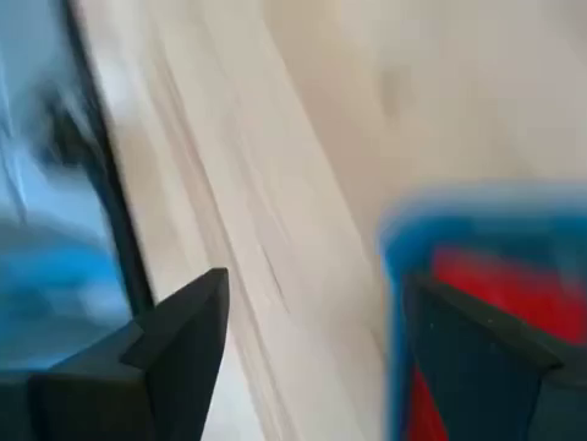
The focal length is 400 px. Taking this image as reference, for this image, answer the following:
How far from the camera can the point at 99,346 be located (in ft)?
0.207

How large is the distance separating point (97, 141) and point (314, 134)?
221mm

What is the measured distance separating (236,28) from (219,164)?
10.0 centimetres

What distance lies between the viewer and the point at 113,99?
351 millimetres

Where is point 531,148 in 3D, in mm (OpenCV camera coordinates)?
(117, -35, 196)

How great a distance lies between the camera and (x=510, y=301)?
190mm

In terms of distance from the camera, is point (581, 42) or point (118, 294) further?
point (118, 294)

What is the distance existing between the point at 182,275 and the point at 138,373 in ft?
0.857

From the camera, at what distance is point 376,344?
23.1 cm

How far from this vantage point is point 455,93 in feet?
0.699

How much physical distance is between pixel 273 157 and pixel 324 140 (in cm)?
3.9

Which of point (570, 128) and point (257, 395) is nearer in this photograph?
point (570, 128)

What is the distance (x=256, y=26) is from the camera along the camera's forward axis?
0.910ft

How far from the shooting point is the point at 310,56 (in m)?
0.256

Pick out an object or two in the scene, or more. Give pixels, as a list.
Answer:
- red blocks (503, 294)

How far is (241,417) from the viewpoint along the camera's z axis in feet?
0.908

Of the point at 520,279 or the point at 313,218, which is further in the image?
the point at 313,218

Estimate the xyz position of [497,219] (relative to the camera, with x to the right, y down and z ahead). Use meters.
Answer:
(0.103, 0.000, 0.203)
